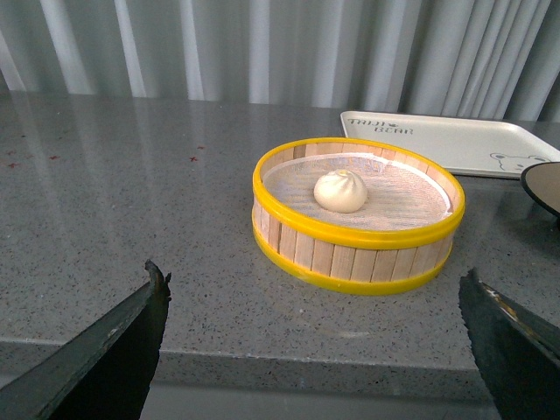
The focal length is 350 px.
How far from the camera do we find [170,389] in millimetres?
275

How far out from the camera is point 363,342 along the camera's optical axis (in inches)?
10.78

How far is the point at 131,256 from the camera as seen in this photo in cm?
34.6

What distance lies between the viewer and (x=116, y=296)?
0.302 metres

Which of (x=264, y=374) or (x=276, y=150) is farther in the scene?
(x=276, y=150)

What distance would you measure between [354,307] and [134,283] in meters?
0.198

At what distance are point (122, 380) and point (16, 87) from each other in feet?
3.333

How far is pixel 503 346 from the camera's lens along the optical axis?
0.082 meters

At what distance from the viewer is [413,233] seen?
28.9 cm

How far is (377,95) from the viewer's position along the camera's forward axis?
810mm

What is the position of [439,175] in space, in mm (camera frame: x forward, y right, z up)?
(400, 184, 46)

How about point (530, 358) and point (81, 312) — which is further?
point (81, 312)

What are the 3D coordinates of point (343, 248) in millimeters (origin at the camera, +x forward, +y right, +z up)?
(293, 54, -28)

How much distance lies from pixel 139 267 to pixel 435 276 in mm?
289

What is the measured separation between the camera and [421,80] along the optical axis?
0.788 metres

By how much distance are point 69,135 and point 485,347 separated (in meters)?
0.701

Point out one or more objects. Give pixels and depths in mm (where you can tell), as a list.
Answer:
- white pleated bun (341,190): 368 mm
- cream tray (454,140)
- yellow-rimmed steamer basket (350,253): 294 mm

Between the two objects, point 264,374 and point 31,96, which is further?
point 31,96
